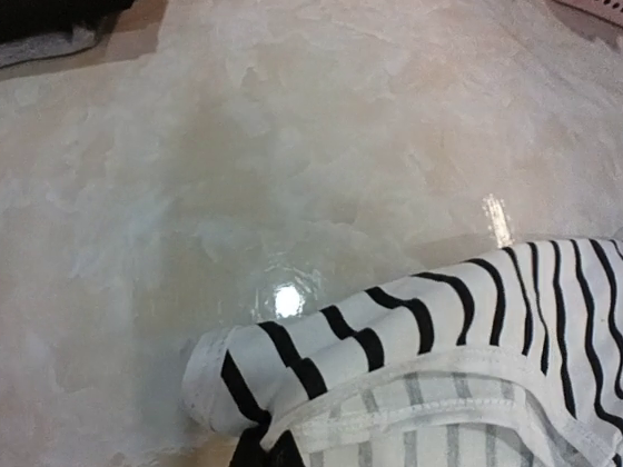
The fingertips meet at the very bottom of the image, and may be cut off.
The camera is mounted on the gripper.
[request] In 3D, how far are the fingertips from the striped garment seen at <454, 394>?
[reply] approximately 3.0 inches
